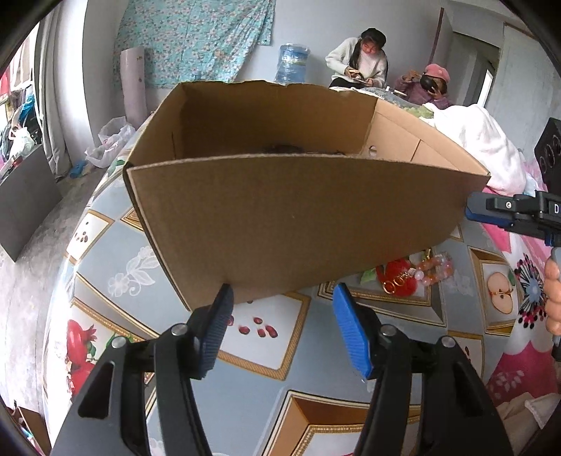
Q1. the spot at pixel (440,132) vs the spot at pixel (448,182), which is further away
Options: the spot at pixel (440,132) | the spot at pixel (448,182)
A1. the spot at pixel (440,132)

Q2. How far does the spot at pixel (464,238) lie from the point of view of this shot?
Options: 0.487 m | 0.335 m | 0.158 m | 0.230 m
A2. 0.230 m

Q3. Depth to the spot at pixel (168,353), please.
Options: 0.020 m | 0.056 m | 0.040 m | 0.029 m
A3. 0.056 m

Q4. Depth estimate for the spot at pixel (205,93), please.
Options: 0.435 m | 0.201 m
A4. 0.201 m

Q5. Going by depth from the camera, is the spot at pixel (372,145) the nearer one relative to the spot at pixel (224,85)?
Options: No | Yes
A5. No

